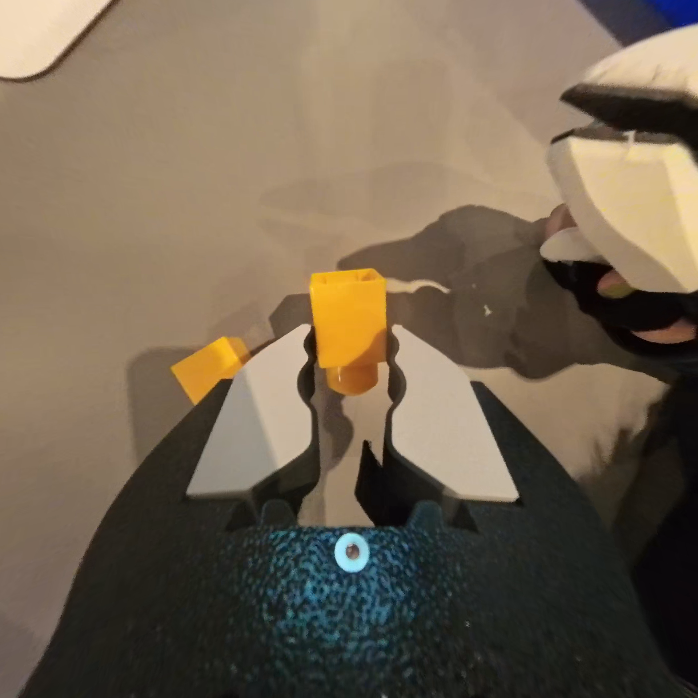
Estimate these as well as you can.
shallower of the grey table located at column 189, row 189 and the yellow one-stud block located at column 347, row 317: The yellow one-stud block
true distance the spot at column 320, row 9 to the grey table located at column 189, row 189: 14.2 cm
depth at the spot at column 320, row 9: 18.6 cm
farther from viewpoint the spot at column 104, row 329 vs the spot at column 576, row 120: The spot at column 576, row 120
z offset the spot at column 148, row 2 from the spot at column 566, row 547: 12.2 cm
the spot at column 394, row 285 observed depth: 19.3 cm
